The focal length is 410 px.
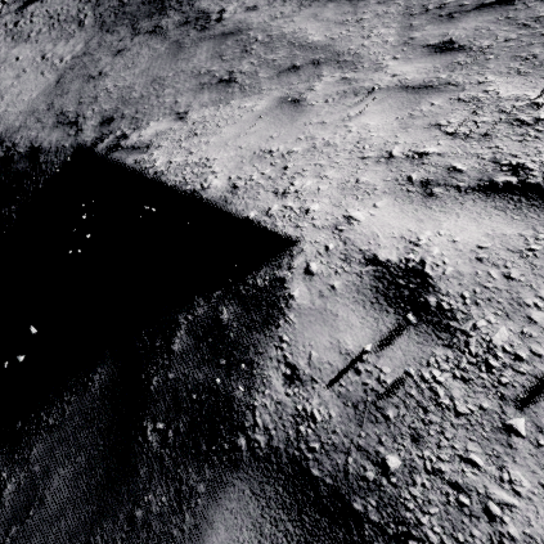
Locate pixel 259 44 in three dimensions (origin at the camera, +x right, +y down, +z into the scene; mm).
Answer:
(-243, -4258, 7503)

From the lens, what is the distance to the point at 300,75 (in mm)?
6106

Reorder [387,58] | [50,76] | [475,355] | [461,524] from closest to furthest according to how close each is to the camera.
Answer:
[461,524] < [475,355] < [387,58] < [50,76]

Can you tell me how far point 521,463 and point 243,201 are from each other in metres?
2.64

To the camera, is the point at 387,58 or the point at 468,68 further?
the point at 387,58

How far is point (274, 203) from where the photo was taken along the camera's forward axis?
3322 millimetres

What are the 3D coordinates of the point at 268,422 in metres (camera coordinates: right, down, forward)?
(-0.02, 0.73, 2.05)

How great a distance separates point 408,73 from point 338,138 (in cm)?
161

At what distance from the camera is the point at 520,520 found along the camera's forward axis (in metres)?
1.49

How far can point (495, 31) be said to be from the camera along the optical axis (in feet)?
15.4

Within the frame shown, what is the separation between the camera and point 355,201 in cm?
297

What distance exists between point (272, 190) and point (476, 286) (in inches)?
74.3

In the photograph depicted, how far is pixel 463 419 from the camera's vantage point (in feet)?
5.76

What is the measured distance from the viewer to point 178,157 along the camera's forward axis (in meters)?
5.13

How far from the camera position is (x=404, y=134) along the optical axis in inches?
141

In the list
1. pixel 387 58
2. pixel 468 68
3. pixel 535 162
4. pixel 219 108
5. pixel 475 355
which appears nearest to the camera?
pixel 475 355

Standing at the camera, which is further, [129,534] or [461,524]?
[129,534]

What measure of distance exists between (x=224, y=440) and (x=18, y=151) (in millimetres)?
9658

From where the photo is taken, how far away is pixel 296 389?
6.92ft

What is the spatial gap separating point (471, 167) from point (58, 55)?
14.1m

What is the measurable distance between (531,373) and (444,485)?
610mm

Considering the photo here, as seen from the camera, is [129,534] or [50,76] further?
[50,76]

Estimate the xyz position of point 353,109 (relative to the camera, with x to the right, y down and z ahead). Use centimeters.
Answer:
(87, -175, 437)
